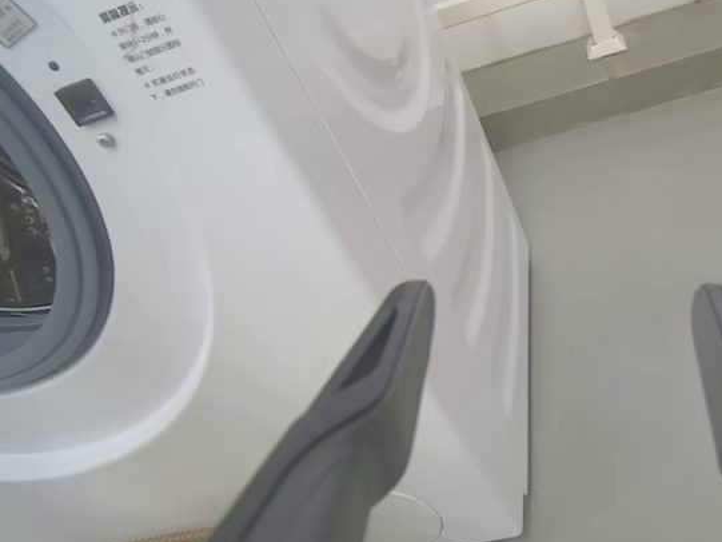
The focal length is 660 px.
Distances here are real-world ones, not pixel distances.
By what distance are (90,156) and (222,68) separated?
112 millimetres

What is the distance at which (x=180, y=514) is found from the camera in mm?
587

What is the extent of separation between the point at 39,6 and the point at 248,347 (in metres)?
0.216

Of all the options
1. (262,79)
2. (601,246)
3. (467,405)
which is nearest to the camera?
(262,79)

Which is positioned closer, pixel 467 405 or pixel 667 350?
pixel 467 405

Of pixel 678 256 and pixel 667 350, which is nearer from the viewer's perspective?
pixel 667 350

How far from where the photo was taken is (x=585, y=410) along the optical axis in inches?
25.20

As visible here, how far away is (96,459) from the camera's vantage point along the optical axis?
0.561 meters

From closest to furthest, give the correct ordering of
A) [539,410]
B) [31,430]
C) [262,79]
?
[262,79], [31,430], [539,410]

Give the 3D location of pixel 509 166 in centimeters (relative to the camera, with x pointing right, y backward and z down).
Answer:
(25.0, -112.2, -18.4)

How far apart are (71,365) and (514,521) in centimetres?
35.1

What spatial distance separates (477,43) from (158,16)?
104.7cm

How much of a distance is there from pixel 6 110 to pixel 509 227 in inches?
21.26

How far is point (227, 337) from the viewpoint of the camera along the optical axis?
44.9cm

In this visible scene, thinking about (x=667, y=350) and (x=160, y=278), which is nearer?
(x=160, y=278)

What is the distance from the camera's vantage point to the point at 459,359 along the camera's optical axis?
1.660 feet

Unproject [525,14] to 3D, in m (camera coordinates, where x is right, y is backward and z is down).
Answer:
(0.302, -1.208, -0.495)

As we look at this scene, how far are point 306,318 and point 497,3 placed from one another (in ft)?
3.031

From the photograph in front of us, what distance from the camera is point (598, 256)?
32.09 inches

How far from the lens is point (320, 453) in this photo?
0.081m

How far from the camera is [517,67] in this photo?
1.243 metres

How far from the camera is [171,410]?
0.514m

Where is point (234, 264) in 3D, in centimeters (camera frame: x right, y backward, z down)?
(-7.1, -41.1, -0.4)
